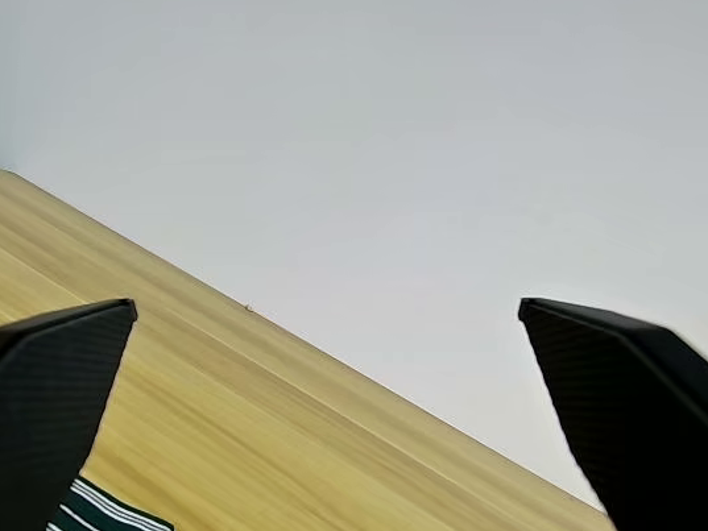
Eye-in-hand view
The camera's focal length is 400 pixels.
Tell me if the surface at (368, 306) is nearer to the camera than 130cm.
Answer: yep
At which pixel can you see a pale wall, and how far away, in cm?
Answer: (369, 88), 79.2cm
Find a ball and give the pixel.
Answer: I can't spot any ball.
